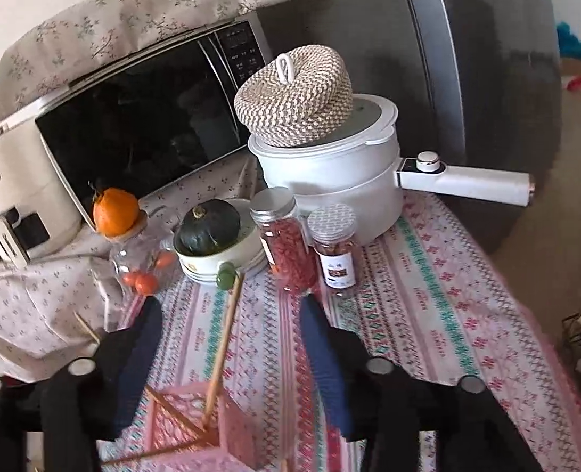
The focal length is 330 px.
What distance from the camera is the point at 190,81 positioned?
0.530 m

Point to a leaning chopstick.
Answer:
(220, 353)

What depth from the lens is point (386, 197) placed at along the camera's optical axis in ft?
1.526

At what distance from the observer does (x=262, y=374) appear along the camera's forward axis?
1.229 ft

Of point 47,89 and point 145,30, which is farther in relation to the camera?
point 145,30

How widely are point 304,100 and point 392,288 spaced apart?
266mm

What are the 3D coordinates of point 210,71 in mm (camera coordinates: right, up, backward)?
(-139, 304, -538)

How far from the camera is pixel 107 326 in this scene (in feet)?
2.100

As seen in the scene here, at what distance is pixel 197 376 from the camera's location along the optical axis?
389 mm

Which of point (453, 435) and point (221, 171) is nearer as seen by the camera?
point (453, 435)

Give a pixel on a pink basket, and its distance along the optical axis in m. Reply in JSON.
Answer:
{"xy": [232, 430], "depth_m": 0.248}

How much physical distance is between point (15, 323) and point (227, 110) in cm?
65.9

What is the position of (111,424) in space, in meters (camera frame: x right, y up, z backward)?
(-0.038, -0.044, -0.057)

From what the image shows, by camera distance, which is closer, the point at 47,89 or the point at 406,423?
the point at 406,423

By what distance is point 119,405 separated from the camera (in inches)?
2.50

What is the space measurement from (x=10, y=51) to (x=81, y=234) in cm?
42.7

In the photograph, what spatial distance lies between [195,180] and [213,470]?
20.76 inches

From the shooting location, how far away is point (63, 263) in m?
0.552

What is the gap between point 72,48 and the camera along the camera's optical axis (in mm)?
379

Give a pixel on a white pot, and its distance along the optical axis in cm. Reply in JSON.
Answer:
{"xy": [339, 161], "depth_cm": 40.5}
